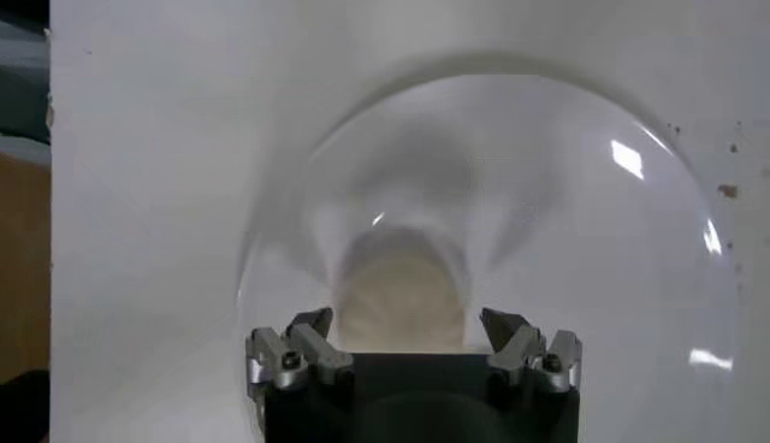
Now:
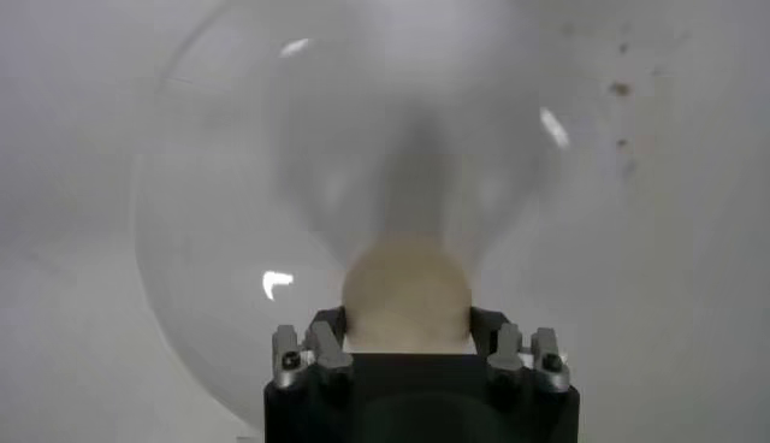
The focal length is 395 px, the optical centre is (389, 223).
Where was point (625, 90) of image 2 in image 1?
[738, 192]
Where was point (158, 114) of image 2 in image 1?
[264, 233]
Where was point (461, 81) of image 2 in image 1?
[572, 187]
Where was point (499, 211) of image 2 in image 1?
[605, 319]
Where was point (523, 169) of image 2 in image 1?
[632, 275]
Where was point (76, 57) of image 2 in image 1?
[174, 165]
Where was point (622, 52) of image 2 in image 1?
[737, 152]
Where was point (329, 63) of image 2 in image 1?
[437, 171]
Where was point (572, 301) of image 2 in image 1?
[677, 409]
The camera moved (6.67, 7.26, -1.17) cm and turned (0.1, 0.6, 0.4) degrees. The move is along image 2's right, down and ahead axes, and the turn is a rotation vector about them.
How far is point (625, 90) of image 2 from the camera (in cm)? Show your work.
Same point in image 1: (738, 192)
Lens distortion: small
Without the rotation = (738, 192) rotated by (-0.1, -0.6, -0.4) degrees = (730, 191)
Disparity in x = 730 - 625 = 105 px
Pixels from centre = 730 - 389 = 341 px
Depth = (focal length × move right - pixels from centre × move ahead) / disparity = (395 × 6.67 - 341 × (-1.17)) / 105 = (2634.65 - (-398.97)) / 105 = 3033.62 / 105 = 28.9 cm
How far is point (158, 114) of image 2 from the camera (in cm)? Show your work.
Same point in image 1: (264, 233)
Lens distortion: small
Without the rotation = (264, 233) rotated by (-0.1, -0.6, -0.4) degrees = (260, 235)
Disparity in y = 235 - 114 = 121 px
Pixels from centre = 235 - 223 = 12 px
Depth = (focal length × move down - pixels from centre × move ahead) / disparity = (395 × 7.26 - 12 × (-1.17)) / 121 = (2867.7 - (-14.04)) / 121 = 2881.74 / 121 = 23.8 cm
